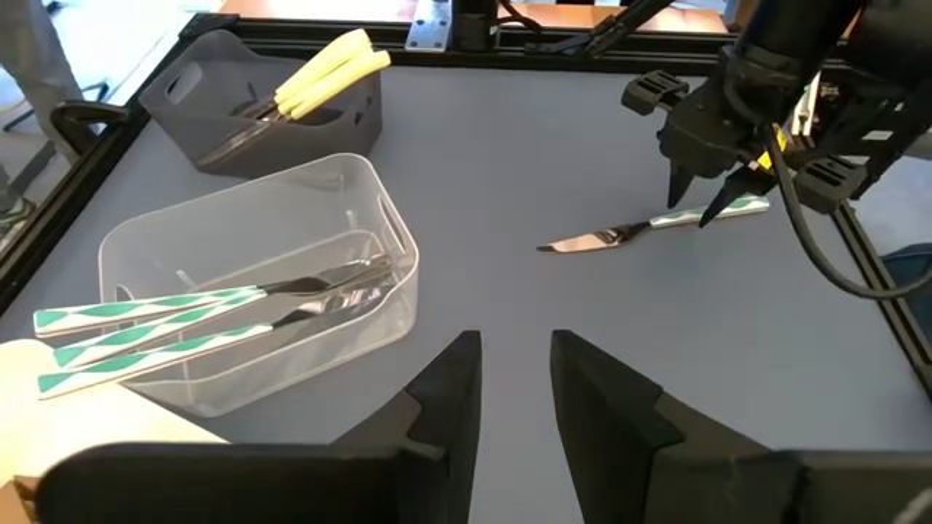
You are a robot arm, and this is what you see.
(1) If the robot grabbed at the view's centre and missed the green-and-white striped handle near x=118, y=368, which way should the next attempt move, left or right?
Solution: left
(2) Would tapping the green-and-white striped handle near x=118, y=368 from the right move it closer to the middle of the image?
Solution: no
